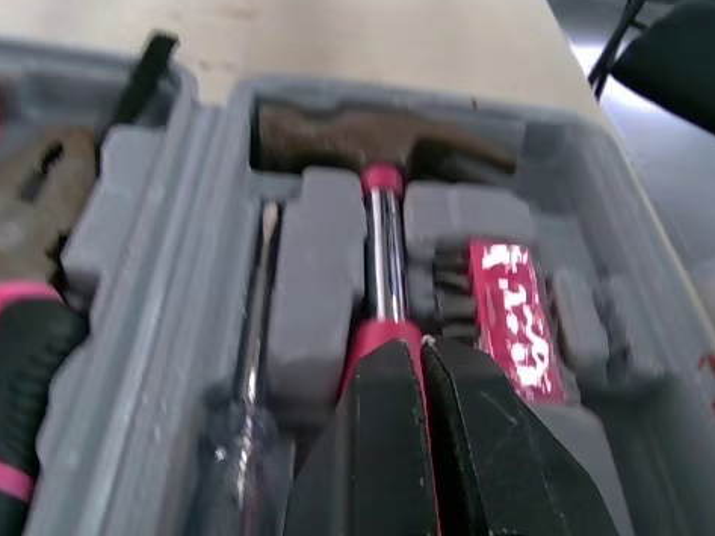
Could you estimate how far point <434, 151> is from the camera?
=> 17.5 cm
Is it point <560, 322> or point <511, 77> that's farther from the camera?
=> point <511, 77>
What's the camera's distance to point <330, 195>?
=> 15.7 cm
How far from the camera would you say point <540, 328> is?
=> 13.3 cm
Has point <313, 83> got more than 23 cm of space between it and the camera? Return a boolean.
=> false
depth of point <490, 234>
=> 15.4 cm
